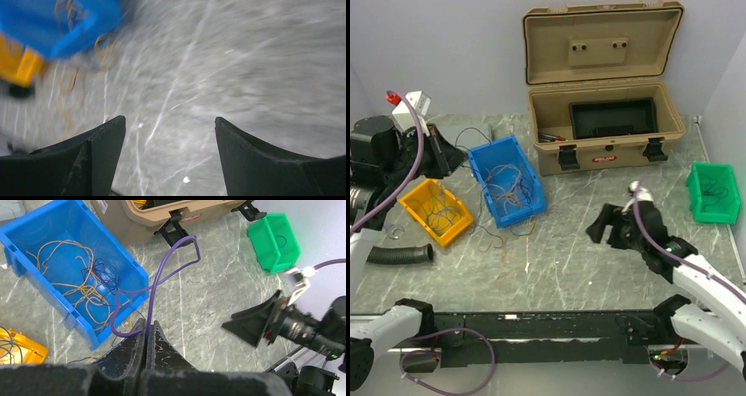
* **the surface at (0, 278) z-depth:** 41.9 cm
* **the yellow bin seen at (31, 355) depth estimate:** 38.4 cm
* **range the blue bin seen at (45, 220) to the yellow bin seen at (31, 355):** 23.2 cm
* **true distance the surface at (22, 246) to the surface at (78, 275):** 11.5 cm
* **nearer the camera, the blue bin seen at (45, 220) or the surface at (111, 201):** The blue bin seen at (45, 220)
